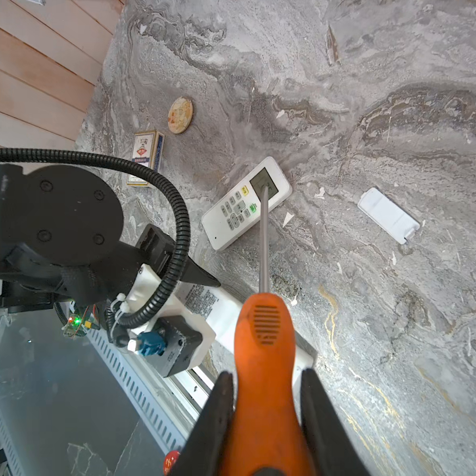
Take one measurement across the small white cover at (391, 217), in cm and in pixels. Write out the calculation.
Actual span ≈ 6.1 cm
Opposite edges: (364, 193), (411, 235)
Span in pixels = √((411 - 364)² + (235 - 193)²) = 63 px
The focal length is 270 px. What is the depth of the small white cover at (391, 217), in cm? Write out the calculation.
Depth = focal length · actual span / span in pixels = 270 · 6.1 / 63 = 26.1 cm
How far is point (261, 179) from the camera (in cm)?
33.4
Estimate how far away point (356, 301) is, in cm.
28.1
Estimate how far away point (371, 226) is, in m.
0.28
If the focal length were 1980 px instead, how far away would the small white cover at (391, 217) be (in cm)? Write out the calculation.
Depth = focal length · actual span / span in pixels = 1980 · 6.1 / 63 = 191.7 cm
